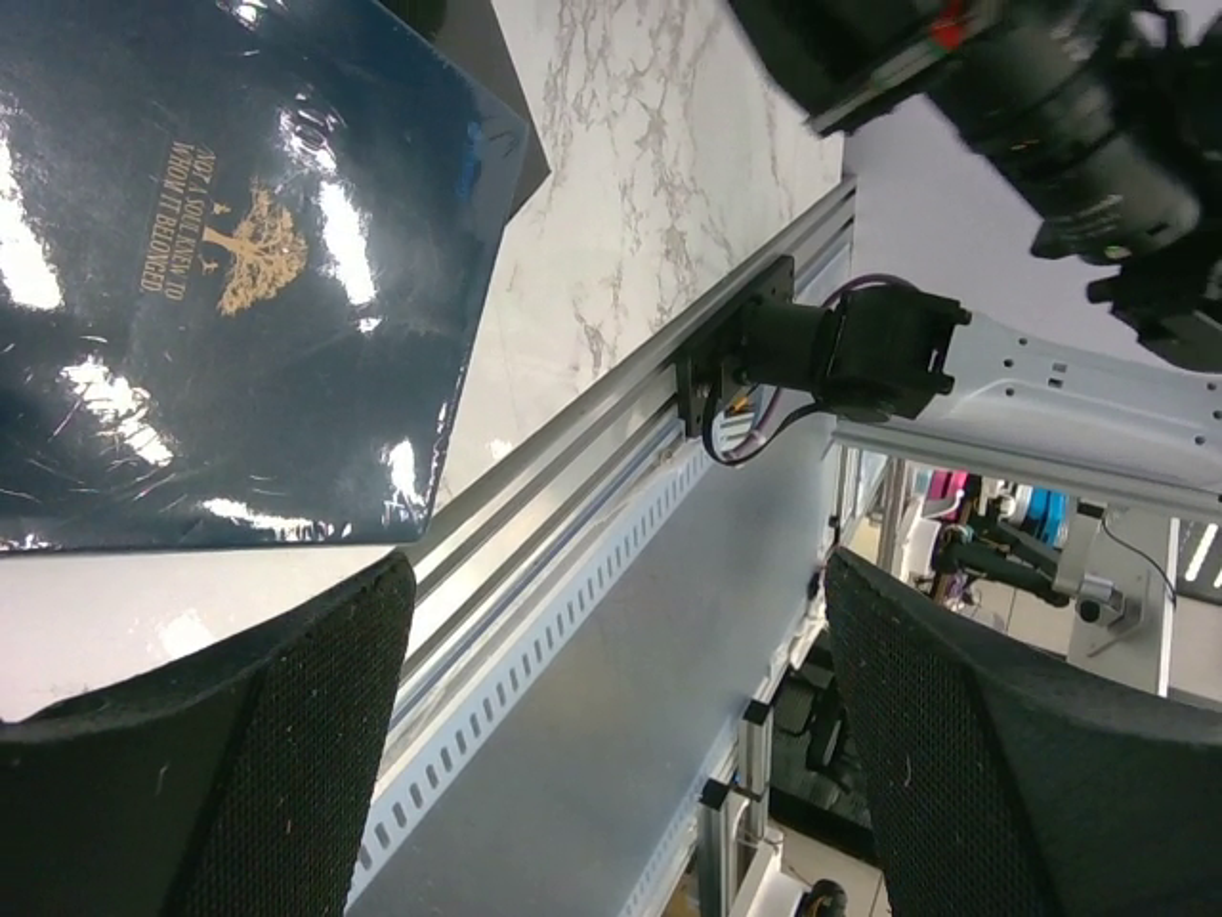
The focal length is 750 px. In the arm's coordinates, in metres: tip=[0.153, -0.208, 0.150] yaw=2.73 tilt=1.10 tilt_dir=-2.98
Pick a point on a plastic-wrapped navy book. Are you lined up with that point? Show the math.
Plastic-wrapped navy book: pixel (256, 191)
Going straight down, the gripper lands at: (274, 456)
Gap right in the image ~ 0.005 m (as if seen from straight overhead; perspective puts the point's pixel left of the landing spot)
Gap up in the image ~ 0.068 m
Image right, in the arm's axes = (cos(yaw), sin(yaw)) = (cos(2.73), sin(2.73)) = (-0.916, 0.400)
Image up, in the arm's axes = (-sin(yaw), cos(yaw)) = (-0.400, -0.916)
Move = gap right * image right + gap up * image up = 0.005 * (-0.916, 0.400) + 0.068 * (-0.400, -0.916) = (-0.032, -0.060) m
Target = tip + move = (0.153, -0.208) + (-0.032, -0.060) = (0.121, -0.268) m
Distance to move = sqrt((-0.032)**2 + (-0.060)**2) = 0.068 m
Lined up (within 0.02 m)? 0.068 >= 0.02, so no
